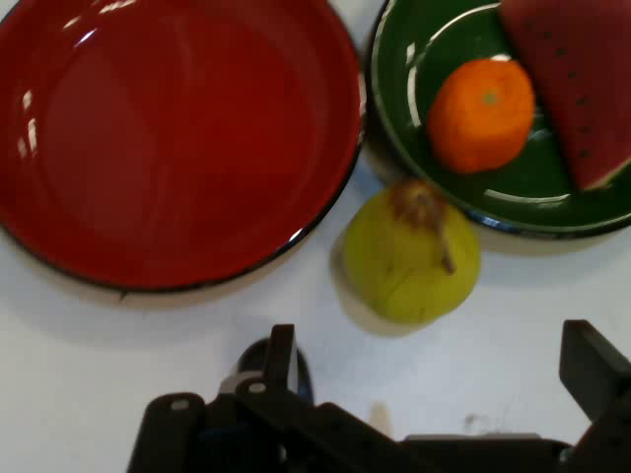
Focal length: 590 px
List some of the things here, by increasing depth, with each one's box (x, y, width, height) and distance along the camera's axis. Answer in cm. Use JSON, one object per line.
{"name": "yellow-green pear", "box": [343, 180, 138, 143], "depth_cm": 30.2}
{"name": "watermelon slice", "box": [499, 0, 132, 190], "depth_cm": 39.2}
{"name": "red plate", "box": [0, 0, 363, 290], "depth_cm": 39.7}
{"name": "green plate", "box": [371, 0, 260, 238], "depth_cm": 41.8}

